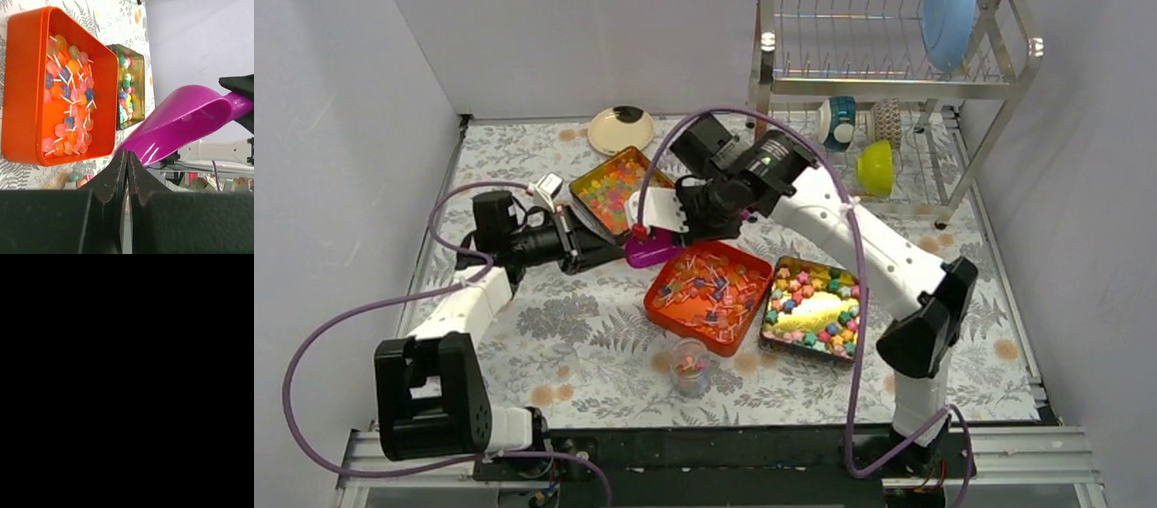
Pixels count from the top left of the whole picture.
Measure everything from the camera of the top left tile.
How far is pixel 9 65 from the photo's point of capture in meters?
0.237

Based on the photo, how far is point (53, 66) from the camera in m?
0.301

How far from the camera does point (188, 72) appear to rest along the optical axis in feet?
2.634

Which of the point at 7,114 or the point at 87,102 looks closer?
the point at 7,114

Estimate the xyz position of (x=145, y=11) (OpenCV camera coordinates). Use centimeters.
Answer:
(6.6, -40.1, 71.8)

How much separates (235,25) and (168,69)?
0.263 metres

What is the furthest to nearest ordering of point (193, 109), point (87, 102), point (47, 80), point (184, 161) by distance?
point (184, 161) → point (87, 102) → point (47, 80) → point (193, 109)

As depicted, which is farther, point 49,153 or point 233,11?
point 233,11

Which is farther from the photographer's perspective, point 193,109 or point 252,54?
point 252,54

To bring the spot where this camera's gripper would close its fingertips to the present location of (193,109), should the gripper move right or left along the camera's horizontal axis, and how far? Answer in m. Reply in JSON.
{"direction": "right", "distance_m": 0.051}

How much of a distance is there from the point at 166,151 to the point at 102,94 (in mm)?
233

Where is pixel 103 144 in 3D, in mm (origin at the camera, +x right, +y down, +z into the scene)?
(-44, 33, 388)

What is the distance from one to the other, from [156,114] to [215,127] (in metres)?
0.071

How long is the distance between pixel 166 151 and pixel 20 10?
24.6cm

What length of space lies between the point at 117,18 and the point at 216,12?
385 mm

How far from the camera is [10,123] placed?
0.232 metres

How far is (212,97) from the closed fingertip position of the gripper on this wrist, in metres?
0.085

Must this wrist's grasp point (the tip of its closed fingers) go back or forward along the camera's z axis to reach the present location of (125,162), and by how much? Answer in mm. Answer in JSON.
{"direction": "back", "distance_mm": 35}

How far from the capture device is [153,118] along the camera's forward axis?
16.5 cm

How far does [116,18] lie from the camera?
504 millimetres

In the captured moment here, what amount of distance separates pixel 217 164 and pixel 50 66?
20.76 inches

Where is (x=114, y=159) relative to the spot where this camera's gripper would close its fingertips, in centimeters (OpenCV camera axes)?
(-0.7, -0.1, -3.0)

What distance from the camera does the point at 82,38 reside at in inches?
12.32

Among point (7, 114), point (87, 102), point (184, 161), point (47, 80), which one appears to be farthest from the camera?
point (184, 161)

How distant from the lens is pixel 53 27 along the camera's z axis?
0.933 ft

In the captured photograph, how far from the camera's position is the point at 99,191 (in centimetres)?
7.5

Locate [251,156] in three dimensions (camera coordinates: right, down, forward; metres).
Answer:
(0.293, 0.069, 0.482)
